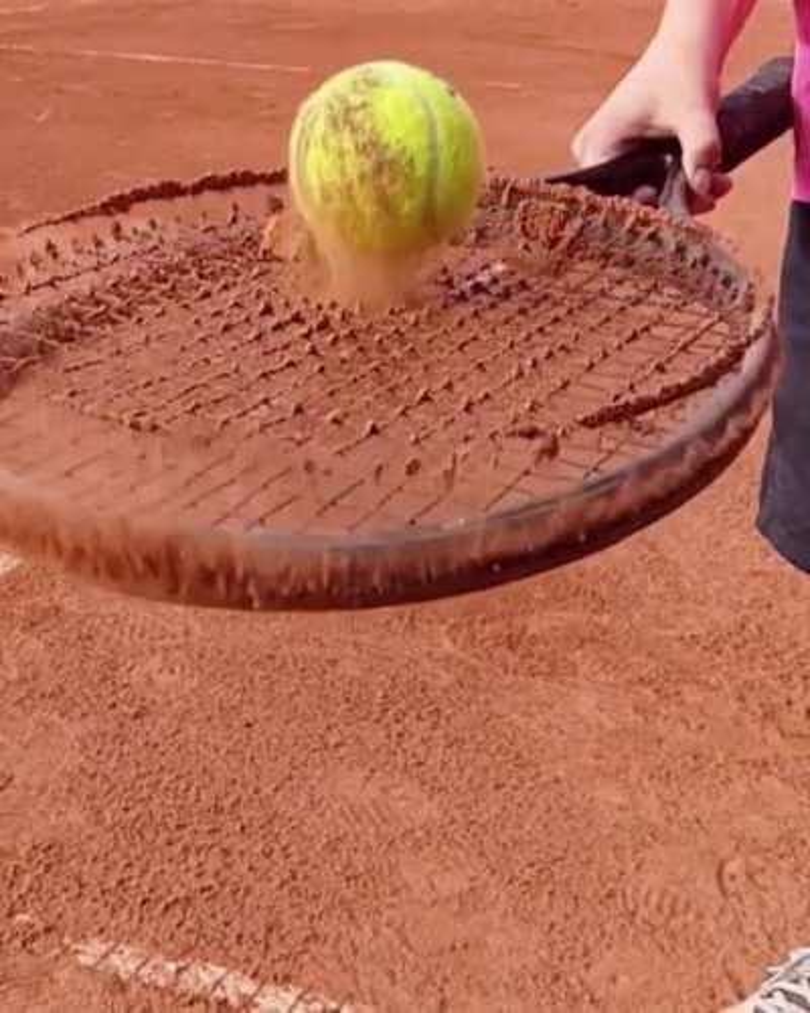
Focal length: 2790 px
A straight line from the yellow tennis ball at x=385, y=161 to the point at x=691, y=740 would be 0.42 metres long.
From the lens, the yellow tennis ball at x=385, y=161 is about 0.96 metres away.
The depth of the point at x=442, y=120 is 0.98 metres.
